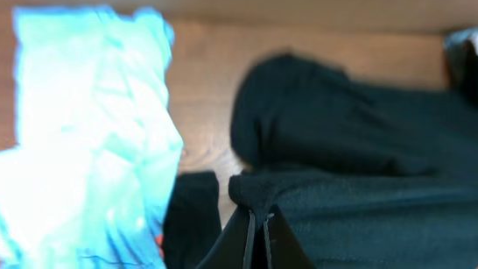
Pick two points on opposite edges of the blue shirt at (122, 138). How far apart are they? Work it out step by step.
Real span ~ 24.7 cm
Endpoints: (17, 138), (180, 138)
Span in pixels = 180 - 17 = 163 px
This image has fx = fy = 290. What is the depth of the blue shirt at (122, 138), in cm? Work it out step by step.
Distance from the camera = focal length * real span / span in pixels = 290 * 24.7 / 163 = 43.9 cm
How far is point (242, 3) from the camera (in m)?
0.50
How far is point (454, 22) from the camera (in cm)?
60.9
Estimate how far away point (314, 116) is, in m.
0.49
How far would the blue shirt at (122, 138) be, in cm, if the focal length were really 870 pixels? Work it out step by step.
Distance from the camera = focal length * real span / span in pixels = 870 * 24.7 / 163 = 131.8 cm
